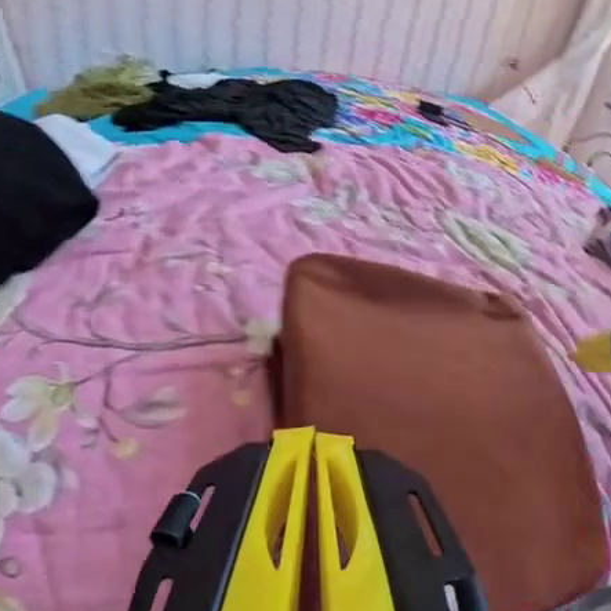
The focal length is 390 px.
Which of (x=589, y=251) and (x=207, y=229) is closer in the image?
(x=207, y=229)

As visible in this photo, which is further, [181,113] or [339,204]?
[181,113]

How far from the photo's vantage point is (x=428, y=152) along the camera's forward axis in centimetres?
90.5

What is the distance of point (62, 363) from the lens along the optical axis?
11.93 inches

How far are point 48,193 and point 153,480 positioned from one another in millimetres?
366

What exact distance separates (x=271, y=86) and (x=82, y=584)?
1.19 meters

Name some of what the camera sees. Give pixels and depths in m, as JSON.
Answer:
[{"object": "quilt", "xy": [105, 417], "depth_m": 0.271}]

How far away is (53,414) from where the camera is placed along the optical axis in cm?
26.4

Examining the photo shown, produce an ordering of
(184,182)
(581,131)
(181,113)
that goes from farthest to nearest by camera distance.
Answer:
(581,131)
(181,113)
(184,182)

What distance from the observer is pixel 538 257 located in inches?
23.42

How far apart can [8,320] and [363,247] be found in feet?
1.39

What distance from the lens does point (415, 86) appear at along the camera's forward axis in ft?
5.89

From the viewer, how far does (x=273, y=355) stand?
13.42 inches

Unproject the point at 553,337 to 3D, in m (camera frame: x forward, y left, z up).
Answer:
(0.435, -0.311, -0.022)

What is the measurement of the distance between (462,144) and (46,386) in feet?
3.81

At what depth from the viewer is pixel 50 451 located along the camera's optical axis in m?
0.24

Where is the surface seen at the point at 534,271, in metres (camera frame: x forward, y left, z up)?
(0.555, -0.350, 0.073)

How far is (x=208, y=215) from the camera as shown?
20.37 inches
